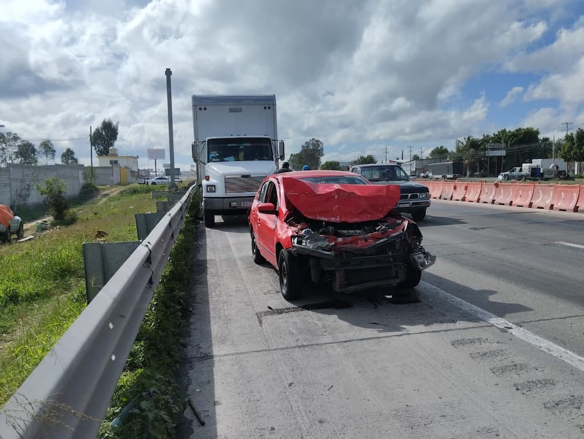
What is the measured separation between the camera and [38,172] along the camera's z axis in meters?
33.7

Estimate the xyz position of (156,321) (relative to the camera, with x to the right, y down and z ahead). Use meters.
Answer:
(-1.40, 1.06, 4.91)

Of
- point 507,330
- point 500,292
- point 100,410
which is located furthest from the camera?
point 500,292

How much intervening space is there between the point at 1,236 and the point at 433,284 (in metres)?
14.7

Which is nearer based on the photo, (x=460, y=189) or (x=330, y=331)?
(x=330, y=331)

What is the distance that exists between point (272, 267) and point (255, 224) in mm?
813

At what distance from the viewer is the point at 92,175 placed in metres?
54.1

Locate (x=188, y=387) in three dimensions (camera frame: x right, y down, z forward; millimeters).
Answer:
(-839, 1367, 3852)

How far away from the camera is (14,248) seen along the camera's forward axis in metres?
12.4

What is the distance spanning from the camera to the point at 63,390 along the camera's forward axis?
2.13 metres

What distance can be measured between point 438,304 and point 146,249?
11.4 feet

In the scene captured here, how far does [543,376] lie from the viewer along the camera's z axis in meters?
3.81

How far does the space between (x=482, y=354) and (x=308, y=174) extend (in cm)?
442

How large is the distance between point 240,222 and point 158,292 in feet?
32.9

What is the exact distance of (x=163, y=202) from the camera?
10.7 meters

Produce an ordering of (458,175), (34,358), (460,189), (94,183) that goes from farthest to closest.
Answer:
(458,175) > (94,183) > (460,189) > (34,358)

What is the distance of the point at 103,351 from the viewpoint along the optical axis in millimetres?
2744

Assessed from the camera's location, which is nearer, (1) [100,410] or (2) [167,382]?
(1) [100,410]

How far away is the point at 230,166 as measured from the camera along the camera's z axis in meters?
14.4

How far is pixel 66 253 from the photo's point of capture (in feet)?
27.6

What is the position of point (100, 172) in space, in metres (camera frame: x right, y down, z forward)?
(-27.68, -6.83, 68.62)

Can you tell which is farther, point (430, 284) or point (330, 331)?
point (430, 284)

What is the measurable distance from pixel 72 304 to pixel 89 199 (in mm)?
42965
